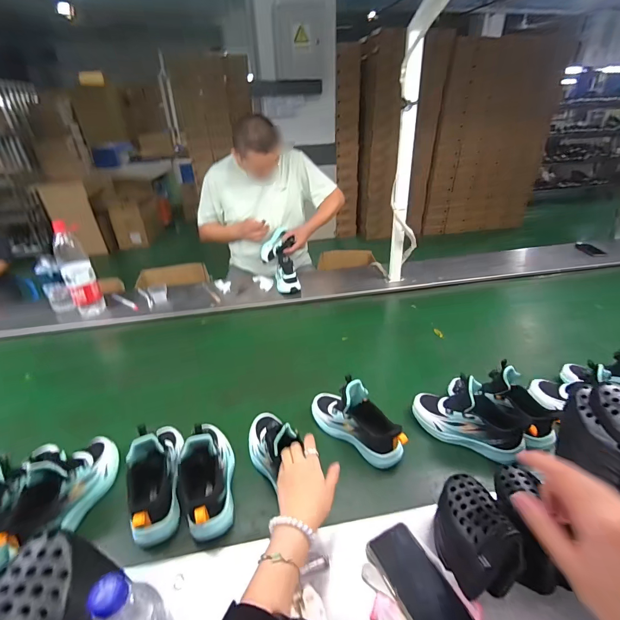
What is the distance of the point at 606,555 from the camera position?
9.59 inches

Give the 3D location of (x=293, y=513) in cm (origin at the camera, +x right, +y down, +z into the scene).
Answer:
(-2.2, 27.5, 45.3)

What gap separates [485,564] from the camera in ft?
1.385

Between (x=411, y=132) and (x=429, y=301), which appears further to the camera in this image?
(x=429, y=301)

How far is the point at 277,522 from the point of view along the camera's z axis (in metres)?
0.432

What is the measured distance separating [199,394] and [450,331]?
0.897 metres

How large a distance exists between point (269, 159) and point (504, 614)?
4.373ft

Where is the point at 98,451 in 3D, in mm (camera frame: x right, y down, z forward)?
(-412, 276, 654)

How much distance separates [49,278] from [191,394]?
1.988ft

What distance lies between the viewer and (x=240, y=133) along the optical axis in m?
1.189

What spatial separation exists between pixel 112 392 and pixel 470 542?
99.3 centimetres

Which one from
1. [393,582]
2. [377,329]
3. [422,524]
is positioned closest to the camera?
[393,582]

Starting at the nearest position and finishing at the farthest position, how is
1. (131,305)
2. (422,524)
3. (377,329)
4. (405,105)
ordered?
(422,524), (405,105), (131,305), (377,329)

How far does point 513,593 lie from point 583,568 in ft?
0.996

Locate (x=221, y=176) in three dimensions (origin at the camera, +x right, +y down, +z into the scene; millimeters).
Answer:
(-376, -564, 1422)

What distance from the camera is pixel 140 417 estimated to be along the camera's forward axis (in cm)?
103.6

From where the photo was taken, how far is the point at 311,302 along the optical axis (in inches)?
52.05

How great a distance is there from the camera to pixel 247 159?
1.262 meters

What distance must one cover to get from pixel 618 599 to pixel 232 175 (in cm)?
151.1

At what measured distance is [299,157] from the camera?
1.441m

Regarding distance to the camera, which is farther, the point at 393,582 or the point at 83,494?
the point at 83,494

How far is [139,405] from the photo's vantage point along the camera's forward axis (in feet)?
3.424

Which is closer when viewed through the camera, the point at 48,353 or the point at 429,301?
the point at 429,301
